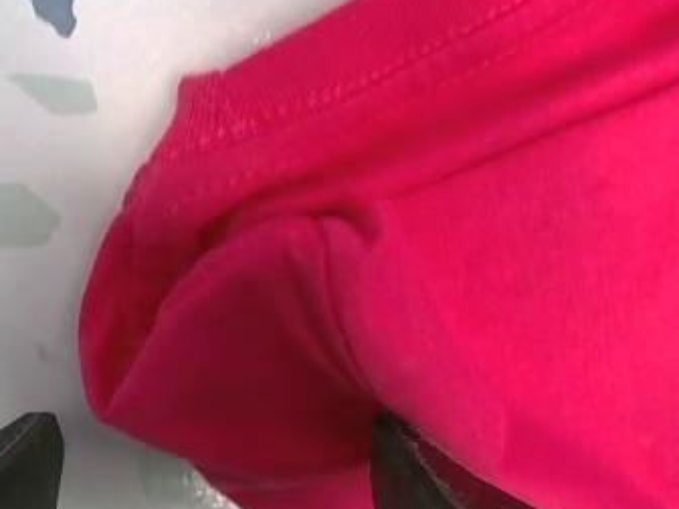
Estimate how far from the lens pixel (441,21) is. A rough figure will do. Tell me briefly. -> That's 6in.
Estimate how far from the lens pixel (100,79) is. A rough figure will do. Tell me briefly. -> That's 5in.
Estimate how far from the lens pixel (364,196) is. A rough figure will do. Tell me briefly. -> That's 6in.
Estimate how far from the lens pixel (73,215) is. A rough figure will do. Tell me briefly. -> That's 5in.
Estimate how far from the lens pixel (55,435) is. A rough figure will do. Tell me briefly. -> That's 5in.
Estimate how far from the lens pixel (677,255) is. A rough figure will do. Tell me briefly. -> That's 7in.
